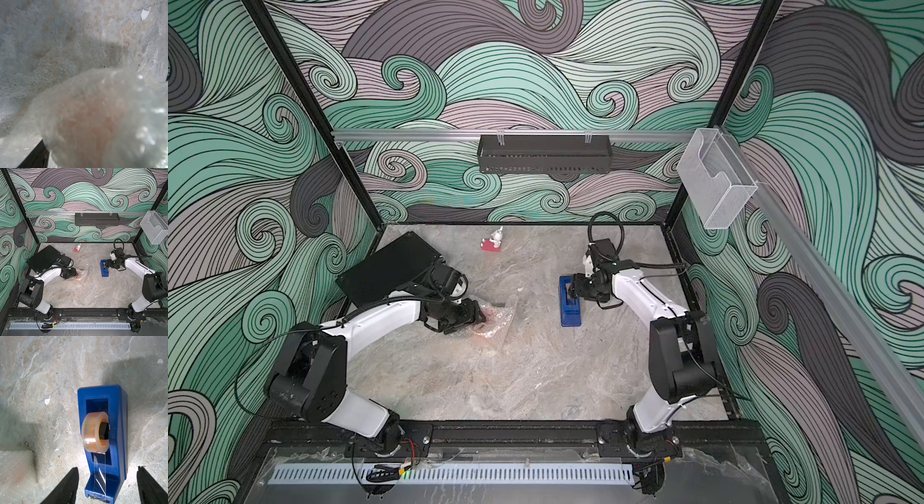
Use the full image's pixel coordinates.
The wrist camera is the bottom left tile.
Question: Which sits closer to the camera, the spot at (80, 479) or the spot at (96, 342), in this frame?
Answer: the spot at (96, 342)

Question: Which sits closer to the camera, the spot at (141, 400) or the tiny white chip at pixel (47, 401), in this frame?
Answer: the spot at (141, 400)

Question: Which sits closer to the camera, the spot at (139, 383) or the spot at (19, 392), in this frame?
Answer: the spot at (139, 383)

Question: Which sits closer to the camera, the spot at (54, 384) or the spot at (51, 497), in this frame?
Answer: the spot at (51, 497)

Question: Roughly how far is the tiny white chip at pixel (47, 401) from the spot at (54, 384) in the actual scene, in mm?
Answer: 44mm

